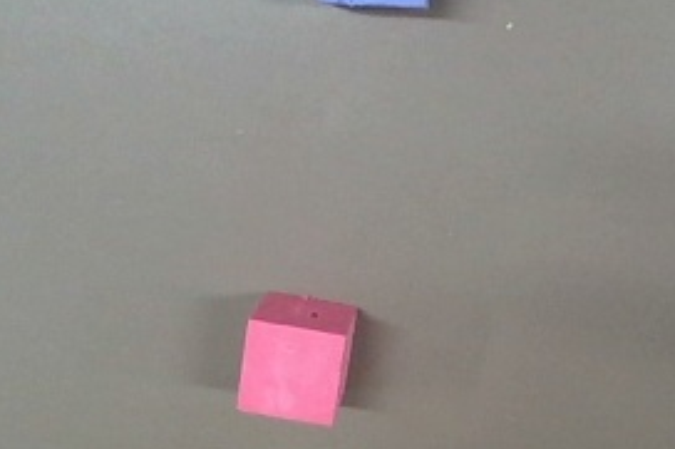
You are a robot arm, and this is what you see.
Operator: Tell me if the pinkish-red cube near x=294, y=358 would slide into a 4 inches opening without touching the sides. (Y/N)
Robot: Y.
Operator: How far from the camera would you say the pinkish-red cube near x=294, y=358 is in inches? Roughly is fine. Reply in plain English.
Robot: The picture puts the pinkish-red cube near x=294, y=358 at a depth of 23 inches.
